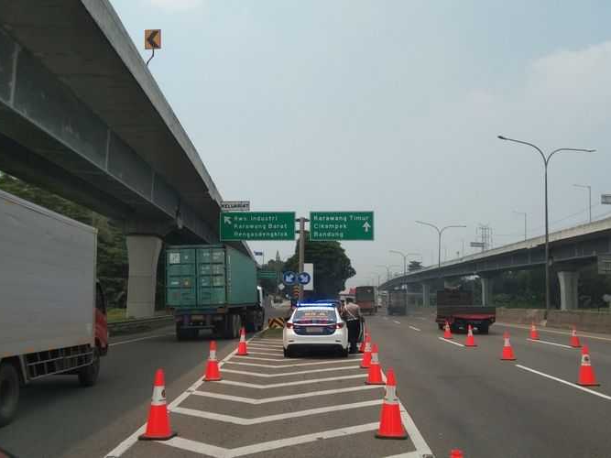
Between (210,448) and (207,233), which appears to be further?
(207,233)

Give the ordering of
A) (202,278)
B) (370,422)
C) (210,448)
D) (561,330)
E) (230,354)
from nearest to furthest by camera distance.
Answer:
(210,448), (370,422), (230,354), (202,278), (561,330)

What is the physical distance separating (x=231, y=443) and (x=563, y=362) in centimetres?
1182

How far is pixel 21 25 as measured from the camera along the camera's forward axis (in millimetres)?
12325

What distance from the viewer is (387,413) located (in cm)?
789

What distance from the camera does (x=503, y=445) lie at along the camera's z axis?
7.61 meters

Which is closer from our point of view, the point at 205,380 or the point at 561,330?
the point at 205,380

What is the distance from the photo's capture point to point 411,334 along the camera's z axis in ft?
96.3

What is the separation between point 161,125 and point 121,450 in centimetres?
1333

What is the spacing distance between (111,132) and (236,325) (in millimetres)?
10423

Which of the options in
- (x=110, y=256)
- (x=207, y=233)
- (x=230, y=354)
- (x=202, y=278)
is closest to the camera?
(x=230, y=354)

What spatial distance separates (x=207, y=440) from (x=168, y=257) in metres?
18.0

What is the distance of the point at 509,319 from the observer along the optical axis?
45716 mm

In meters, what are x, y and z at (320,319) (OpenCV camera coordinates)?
(0.39, 2.40, 17.84)

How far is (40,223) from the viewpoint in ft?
32.4

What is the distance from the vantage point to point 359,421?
8908 millimetres

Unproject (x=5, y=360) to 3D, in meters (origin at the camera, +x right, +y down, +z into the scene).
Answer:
(-4.01, 1.75, 8.95)

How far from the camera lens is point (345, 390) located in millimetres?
11736

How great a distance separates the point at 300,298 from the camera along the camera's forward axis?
33.2 metres

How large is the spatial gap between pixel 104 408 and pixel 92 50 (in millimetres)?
7262

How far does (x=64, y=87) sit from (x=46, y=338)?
7.55 m

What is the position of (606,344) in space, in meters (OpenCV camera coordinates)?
(10.68, 4.11, 23.85)
